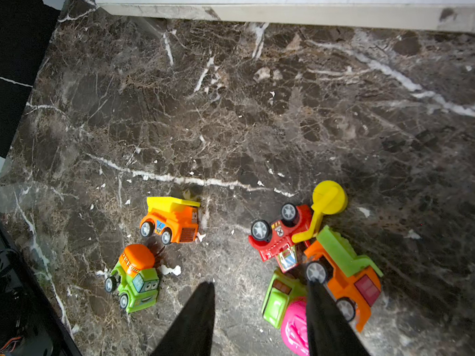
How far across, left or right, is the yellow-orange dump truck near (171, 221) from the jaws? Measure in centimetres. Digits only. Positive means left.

7

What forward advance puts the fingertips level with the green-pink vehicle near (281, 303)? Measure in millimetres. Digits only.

26

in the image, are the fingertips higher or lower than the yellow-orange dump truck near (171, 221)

Lower

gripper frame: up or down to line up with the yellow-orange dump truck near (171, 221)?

down

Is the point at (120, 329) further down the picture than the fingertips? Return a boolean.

True

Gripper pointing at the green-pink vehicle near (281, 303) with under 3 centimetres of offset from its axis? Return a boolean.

False

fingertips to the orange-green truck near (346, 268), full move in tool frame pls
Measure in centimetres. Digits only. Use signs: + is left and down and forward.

[-5, 2, 3]

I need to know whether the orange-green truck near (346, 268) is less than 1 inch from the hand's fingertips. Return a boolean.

False

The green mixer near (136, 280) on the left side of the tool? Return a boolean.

True

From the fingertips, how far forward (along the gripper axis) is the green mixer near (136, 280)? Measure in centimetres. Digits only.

7

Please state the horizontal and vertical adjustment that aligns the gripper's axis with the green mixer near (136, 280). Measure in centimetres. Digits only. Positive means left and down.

[11, 9]

